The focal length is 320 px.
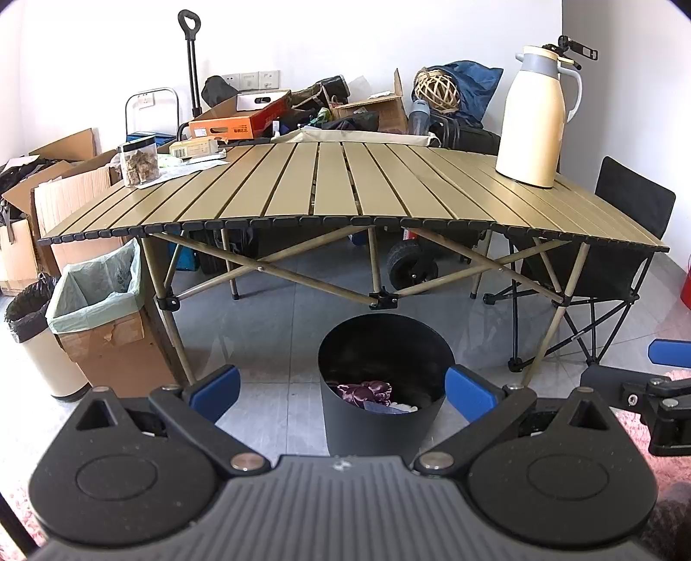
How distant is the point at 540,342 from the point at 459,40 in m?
1.311

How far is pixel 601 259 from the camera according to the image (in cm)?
75.6

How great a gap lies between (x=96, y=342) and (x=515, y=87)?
1.005 metres

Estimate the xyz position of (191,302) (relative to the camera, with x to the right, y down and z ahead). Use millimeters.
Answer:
(-534, 49, 1039)

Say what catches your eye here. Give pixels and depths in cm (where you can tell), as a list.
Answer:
- round black bin [385,414]
- slatted tan counter [345,185]: 48.7 cm

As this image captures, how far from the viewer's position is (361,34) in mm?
1058

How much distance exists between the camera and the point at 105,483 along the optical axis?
0.041m

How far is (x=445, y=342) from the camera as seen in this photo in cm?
52.1

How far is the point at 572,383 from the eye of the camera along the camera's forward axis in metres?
0.753

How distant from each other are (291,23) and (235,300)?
3.854 ft

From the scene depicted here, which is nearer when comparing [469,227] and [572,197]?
[469,227]

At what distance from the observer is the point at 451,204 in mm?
438

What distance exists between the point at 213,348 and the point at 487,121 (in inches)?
59.33

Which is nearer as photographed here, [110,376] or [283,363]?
[110,376]

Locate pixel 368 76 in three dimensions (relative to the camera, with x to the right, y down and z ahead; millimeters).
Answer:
(106, -915, 1176)

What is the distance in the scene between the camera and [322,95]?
107.9 cm

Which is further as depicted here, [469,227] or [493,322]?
[493,322]

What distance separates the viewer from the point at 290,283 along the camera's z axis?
1147mm
